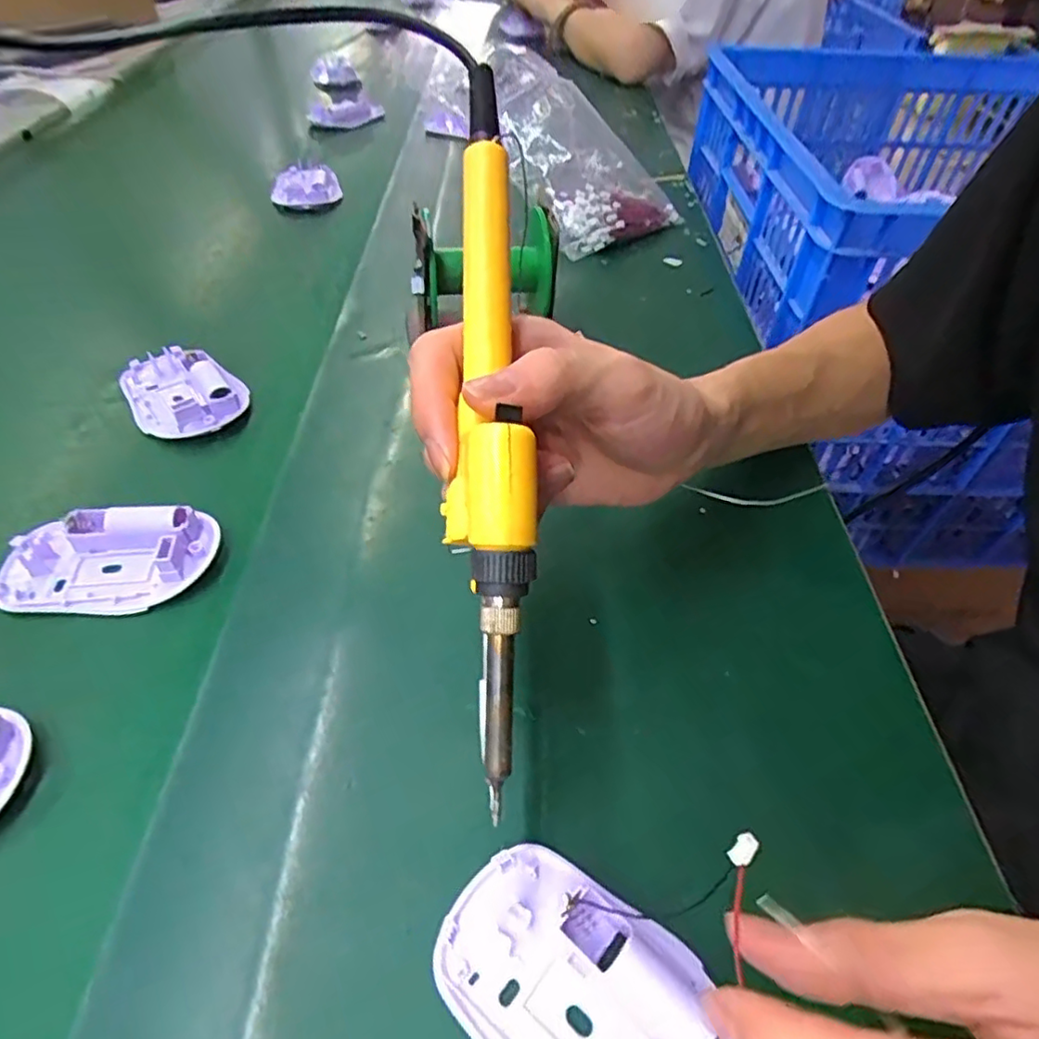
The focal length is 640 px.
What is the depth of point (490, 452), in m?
0.192
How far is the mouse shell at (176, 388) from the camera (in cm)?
39.3
